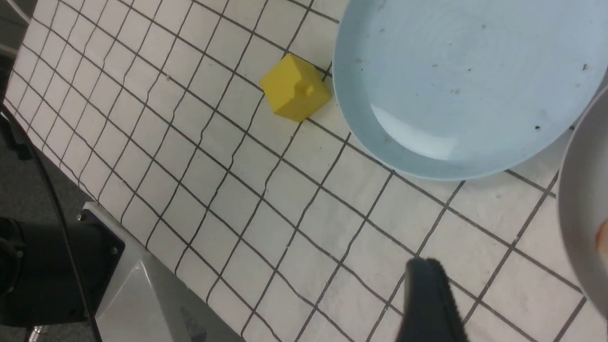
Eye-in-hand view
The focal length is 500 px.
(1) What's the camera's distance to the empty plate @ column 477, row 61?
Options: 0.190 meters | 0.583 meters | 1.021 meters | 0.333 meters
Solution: 0.333 meters
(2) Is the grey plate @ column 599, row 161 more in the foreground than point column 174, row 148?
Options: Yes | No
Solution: Yes
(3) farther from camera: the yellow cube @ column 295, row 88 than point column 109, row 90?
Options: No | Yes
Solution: No
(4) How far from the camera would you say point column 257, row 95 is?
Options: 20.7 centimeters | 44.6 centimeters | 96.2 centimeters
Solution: 44.6 centimeters
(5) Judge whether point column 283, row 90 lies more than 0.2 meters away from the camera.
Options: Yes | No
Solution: Yes
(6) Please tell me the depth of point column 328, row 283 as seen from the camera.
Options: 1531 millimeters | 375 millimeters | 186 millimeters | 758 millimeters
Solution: 375 millimeters
